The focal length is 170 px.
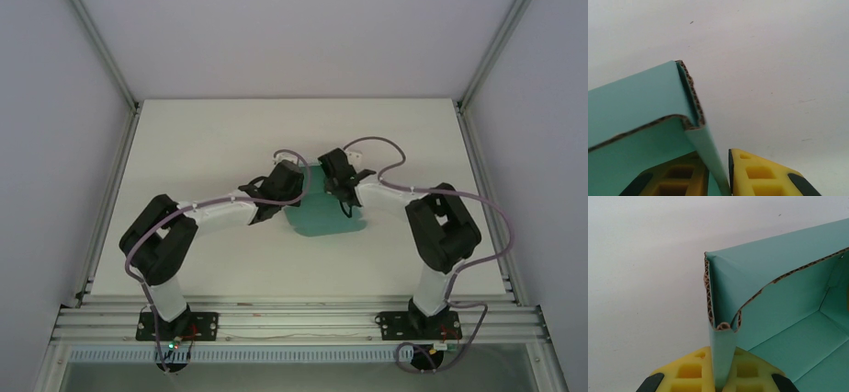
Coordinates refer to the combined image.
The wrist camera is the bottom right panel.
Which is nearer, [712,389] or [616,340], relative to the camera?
[712,389]

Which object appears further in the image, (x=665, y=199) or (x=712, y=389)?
(x=665, y=199)

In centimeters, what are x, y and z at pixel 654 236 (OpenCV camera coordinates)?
(-8.0, -7.2, 20.5)

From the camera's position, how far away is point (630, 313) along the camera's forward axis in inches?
6.67

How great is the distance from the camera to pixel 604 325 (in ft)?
0.54

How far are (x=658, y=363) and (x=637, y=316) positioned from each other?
52 mm

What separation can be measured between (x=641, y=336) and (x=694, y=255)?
0.11 m

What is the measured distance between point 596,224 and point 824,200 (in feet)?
1.08

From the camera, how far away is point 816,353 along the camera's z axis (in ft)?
0.53

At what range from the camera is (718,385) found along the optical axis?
61 mm

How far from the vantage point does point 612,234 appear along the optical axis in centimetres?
20.0

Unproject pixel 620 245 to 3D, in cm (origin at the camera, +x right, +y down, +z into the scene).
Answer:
(-11.8, -5.9, 19.6)

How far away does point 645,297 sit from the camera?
0.581 ft

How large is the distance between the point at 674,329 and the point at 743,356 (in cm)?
10.7

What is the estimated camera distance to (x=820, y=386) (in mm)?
150

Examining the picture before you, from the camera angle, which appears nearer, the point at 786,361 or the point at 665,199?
the point at 786,361

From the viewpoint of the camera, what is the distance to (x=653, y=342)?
0.16 meters
